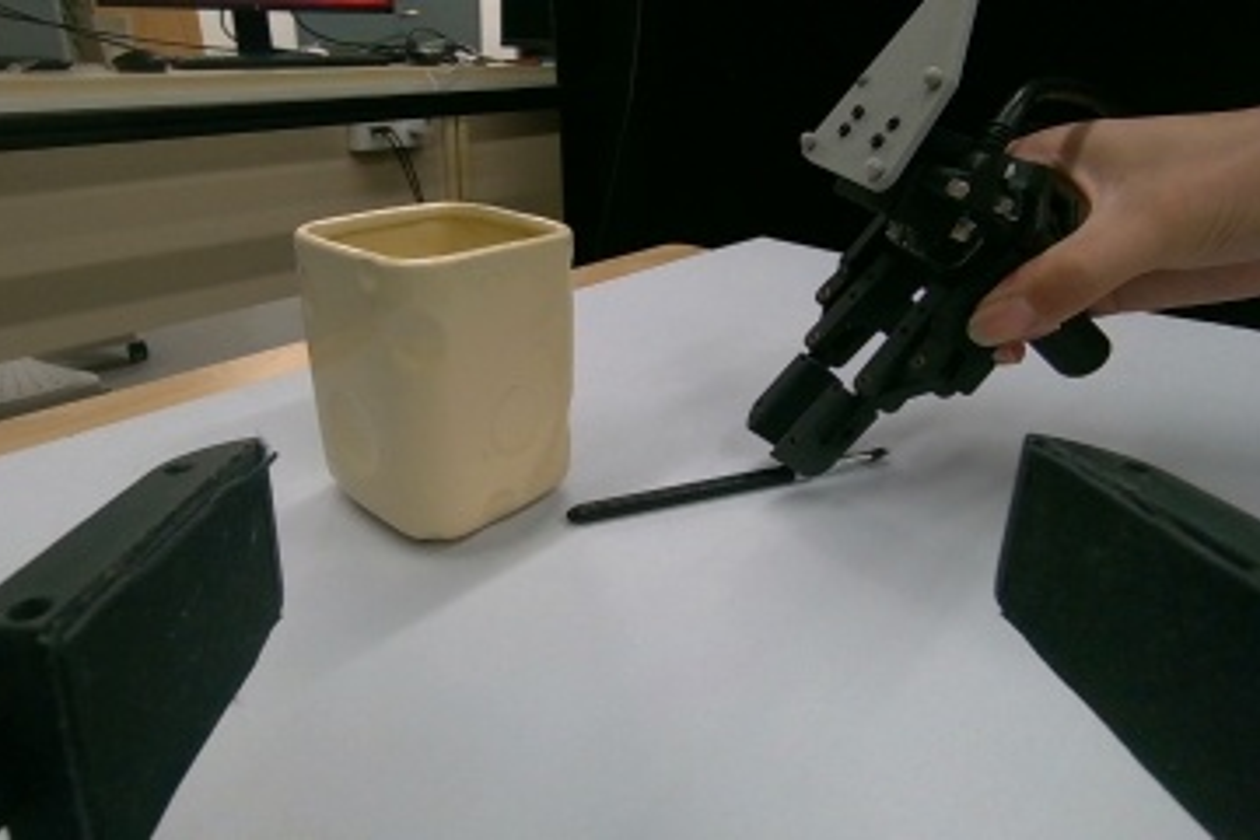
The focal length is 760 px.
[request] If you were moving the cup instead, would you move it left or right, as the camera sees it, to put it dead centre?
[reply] right
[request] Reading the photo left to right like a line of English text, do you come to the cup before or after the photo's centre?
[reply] before
